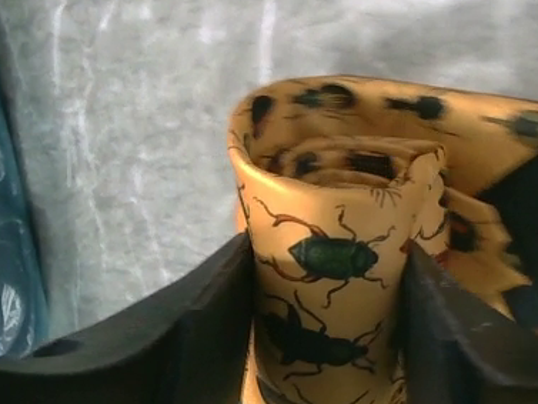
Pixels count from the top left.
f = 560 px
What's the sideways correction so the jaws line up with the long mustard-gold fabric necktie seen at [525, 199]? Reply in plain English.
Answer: Measured left/right from the fingertips, the long mustard-gold fabric necktie sits 5.7 cm right.
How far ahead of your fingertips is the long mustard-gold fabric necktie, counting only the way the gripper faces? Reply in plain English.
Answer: Along where the gripper points, the separation between its tips and the long mustard-gold fabric necktie is 2.0 cm.
